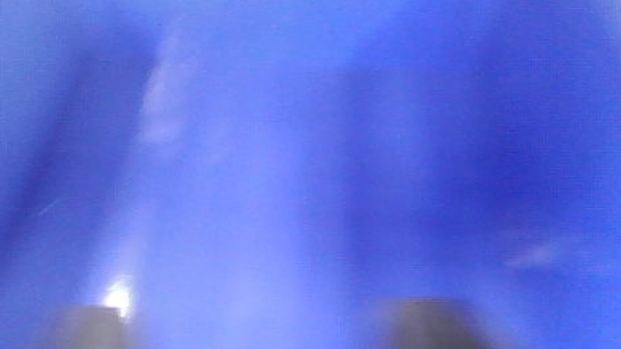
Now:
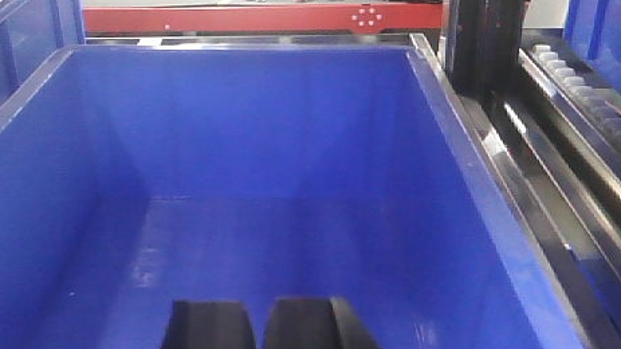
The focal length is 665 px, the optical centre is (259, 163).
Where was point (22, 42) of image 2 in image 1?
out of view
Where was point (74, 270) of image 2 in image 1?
[54, 169]
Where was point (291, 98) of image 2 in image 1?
out of view
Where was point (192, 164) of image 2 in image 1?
[213, 17]
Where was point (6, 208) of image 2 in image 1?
out of view
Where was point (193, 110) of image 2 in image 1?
out of view
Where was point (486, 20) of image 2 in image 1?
out of view
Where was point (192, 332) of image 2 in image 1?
on the gripper
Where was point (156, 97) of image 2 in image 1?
out of view
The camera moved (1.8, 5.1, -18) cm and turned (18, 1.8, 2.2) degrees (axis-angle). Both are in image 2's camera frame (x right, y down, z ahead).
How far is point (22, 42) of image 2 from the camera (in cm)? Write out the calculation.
Match in image 1: out of view, so can't triangulate
Depth: about 85.4 cm
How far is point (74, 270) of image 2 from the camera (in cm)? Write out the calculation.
Match in image 1: (54, 169)
Lens distortion: small
Corrected for the turn = (54, 169) rotated by (-18, -1.8, -2.2) degrees = (23, 396)
Parallax in y = 396 - 270 = 126 px
Pixels from centre = 396 - 163 = 233 px
Depth = (focal length * move down - pixels from centre * move ahead) / parallax = (665 * 5.1 - 233 * (-18)) / 126 = (3391.5 - (-4194)) / 126 = 7585.5 / 126 = 60.2 cm
